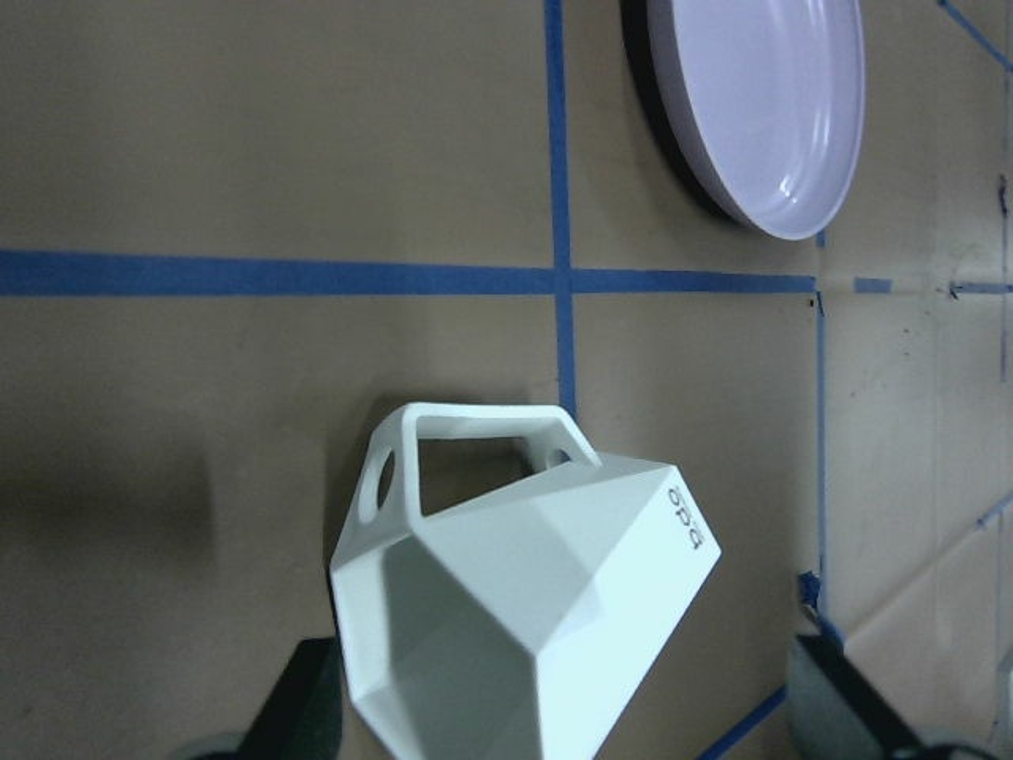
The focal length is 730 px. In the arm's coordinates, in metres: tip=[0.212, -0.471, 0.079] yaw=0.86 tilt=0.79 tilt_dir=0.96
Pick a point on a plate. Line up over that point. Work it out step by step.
Plate: pixel (762, 78)
Where the gripper would land: (546, 638)
Offset right in the image ≈ 0.247 m
Offset up in the image ≈ 0.207 m
Image right, in the arm's axes = (cos(yaw), sin(yaw)) = (cos(0.86), sin(0.86)) = (0.652, 0.758)
Image up, in the arm's axes = (-sin(yaw), cos(yaw)) = (-0.758, 0.652)
Move = offset right × image right + offset up × image up = 0.247 × (0.652, 0.758) + 0.207 × (-0.758, 0.652) = (0.004, 0.322) m
Goal = tip + move = (0.212, -0.471) + (0.004, 0.322) = (0.216, -0.149) m
Length of the move = √(0.004² + 0.322²) = 0.322 m
Lined up already (within 0.02 m)? 0.322 ≥ 0.02, so no
